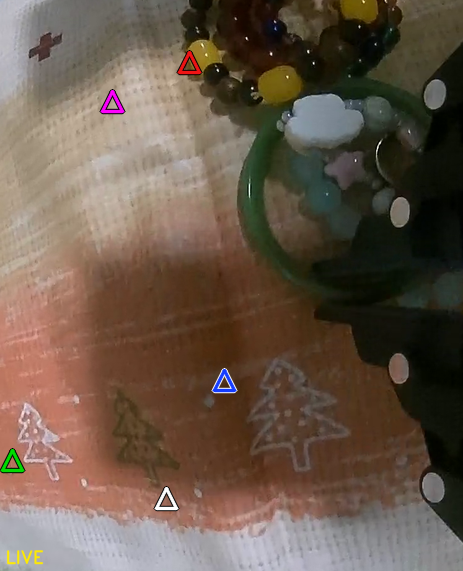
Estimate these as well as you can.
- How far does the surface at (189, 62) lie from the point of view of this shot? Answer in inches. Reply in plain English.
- The surface at (189, 62) sits about 5.0 inches away.
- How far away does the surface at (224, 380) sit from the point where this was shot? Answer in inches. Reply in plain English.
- It's 5.1 inches away.
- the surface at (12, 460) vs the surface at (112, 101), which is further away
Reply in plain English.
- The surface at (12, 460), it's more distant.
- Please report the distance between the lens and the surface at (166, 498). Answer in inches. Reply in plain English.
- I'd say 5.5 inches.
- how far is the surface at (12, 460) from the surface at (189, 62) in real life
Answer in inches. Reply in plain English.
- 8.4 inches or so.
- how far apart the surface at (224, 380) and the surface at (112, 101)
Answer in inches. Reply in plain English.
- My estimate is 4.6 inches.
